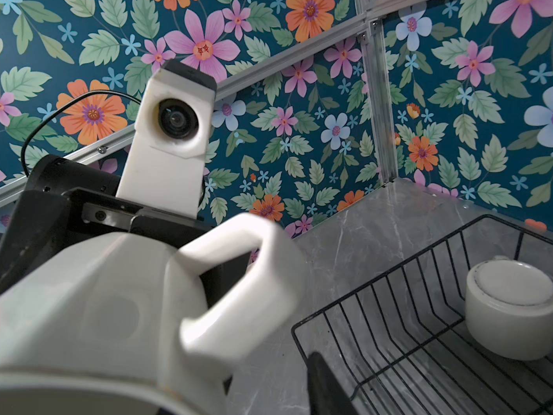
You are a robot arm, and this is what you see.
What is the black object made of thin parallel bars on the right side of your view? It is a wire rack or basket, like a dish rack.
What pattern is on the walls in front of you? Colorful flowers and green leaves
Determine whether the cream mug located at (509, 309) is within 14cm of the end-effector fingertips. nope
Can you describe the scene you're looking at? A white cup with a handle is very close to the camera on the left, beside a white and black device with a round lens. To the right, a black wire rack holding an upside-down white cup sits on a grey, marble-look surface. Behind them are dark teal walls covered in flowers, with metal framing along the edges.
